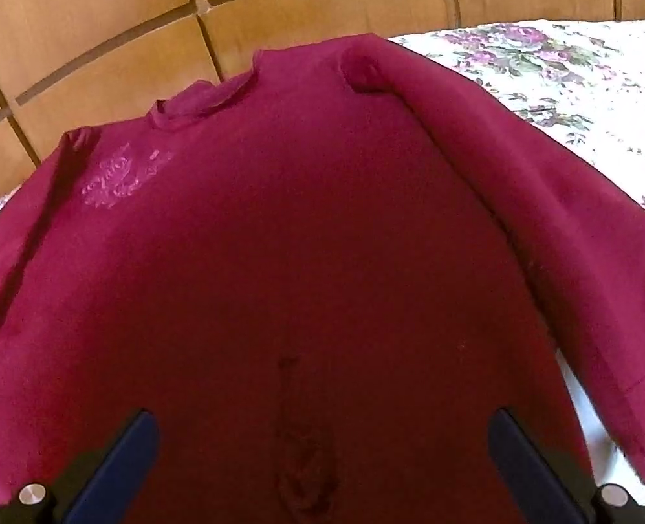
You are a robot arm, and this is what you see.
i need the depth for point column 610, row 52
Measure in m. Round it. 0.39 m
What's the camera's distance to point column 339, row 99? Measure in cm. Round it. 31 cm
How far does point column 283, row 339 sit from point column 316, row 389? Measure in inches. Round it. 1 in
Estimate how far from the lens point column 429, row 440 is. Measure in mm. 115 mm
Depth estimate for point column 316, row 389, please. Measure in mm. 135 mm
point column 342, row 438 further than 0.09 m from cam yes
